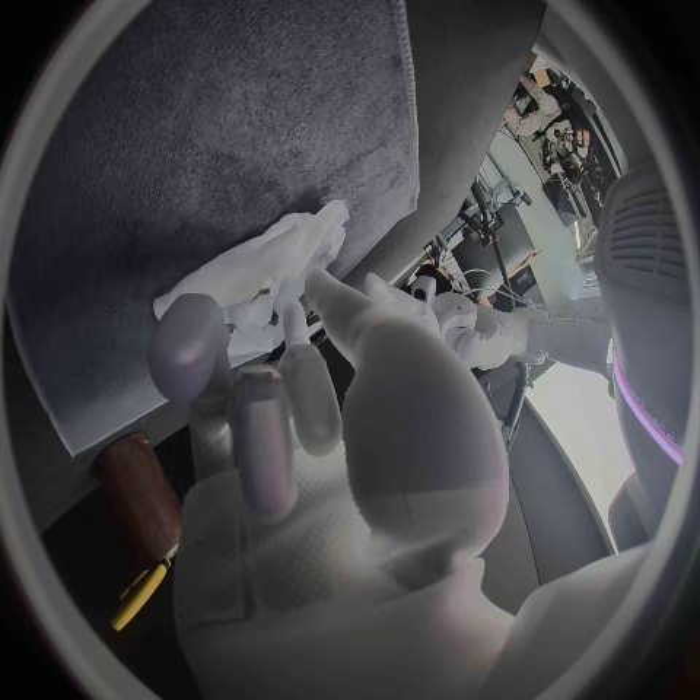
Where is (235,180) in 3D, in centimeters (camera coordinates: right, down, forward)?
(-4.8, -6.0, 6.7)

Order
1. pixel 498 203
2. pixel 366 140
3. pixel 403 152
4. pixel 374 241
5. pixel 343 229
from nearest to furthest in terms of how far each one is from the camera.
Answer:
pixel 366 140, pixel 403 152, pixel 343 229, pixel 374 241, pixel 498 203

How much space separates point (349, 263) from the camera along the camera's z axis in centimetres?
25.2

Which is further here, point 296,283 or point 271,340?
point 271,340

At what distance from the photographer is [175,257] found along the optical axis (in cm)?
7.1

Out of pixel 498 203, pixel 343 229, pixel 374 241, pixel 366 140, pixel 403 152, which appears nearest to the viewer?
pixel 366 140

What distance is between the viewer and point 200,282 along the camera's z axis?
0.308 ft

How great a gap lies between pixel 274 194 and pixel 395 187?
127 millimetres

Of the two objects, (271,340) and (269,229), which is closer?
(269,229)

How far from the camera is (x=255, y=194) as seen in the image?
0.082 meters

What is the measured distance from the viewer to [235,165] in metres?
0.061

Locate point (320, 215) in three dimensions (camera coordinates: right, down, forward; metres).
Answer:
(-0.017, -0.077, 0.127)

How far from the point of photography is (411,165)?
0.468 ft

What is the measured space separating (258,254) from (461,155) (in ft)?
0.852

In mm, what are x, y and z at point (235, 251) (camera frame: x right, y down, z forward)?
(-63, -46, 99)

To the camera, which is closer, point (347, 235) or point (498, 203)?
point (347, 235)

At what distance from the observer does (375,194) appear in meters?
0.154

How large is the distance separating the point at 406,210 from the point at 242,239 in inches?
8.20

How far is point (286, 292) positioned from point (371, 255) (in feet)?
0.521

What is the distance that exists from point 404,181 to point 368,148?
3.18 inches

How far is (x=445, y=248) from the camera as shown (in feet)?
3.232

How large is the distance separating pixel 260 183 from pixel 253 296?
0.294 feet

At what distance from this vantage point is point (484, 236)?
0.579m
